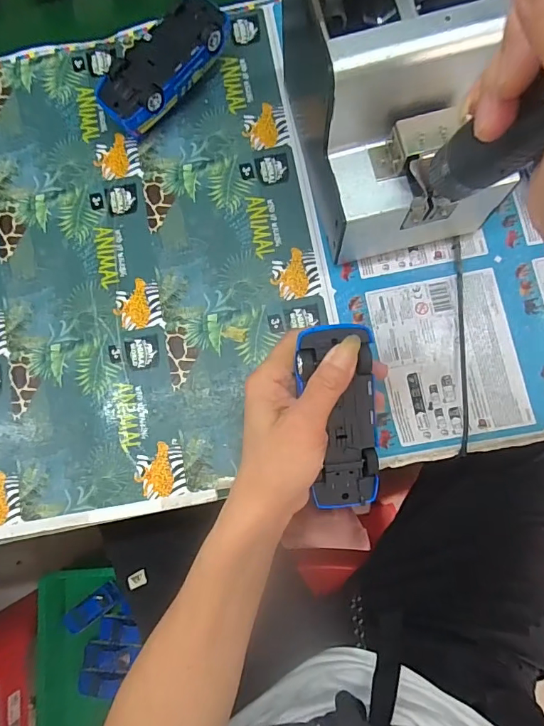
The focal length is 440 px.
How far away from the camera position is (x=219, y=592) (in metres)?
0.295

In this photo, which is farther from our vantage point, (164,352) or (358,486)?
(164,352)

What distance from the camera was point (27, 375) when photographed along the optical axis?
0.380 meters

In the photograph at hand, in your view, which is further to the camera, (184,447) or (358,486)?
(184,447)

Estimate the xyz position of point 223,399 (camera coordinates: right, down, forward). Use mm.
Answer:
(-41, 31, 368)

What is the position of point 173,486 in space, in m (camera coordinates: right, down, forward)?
(-0.081, 0.101, 0.358)

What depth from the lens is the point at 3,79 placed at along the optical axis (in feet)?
1.403

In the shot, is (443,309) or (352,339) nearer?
(352,339)

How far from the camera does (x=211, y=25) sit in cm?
38.2

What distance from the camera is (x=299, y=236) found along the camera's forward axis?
391 mm

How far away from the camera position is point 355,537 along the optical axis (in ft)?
2.453

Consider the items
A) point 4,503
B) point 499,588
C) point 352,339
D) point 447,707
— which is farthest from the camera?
point 499,588

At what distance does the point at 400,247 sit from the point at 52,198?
12.60 inches

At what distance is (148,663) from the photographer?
313 mm

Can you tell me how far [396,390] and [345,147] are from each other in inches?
7.39

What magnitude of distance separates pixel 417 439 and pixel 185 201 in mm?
288

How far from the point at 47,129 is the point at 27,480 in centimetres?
32.5

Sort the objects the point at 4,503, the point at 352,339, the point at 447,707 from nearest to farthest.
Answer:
the point at 352,339
the point at 4,503
the point at 447,707

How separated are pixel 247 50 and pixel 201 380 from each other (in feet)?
1.044

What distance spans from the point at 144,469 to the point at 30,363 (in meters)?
0.139

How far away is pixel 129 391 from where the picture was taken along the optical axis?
14.67 inches

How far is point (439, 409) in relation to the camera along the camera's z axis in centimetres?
36.1

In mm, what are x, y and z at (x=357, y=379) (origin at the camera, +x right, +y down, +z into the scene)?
(59, 11, 305)
